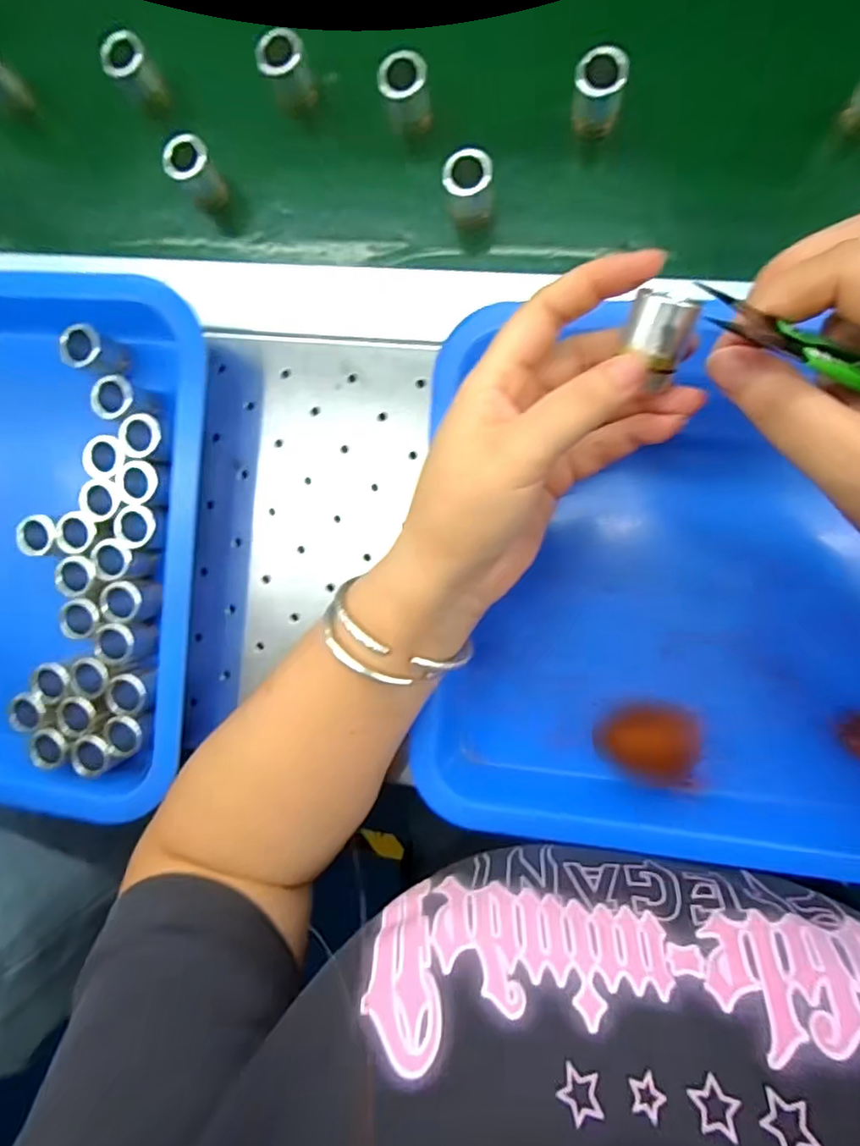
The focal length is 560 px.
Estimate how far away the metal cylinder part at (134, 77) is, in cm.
31.7
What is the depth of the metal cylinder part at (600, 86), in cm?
28.1
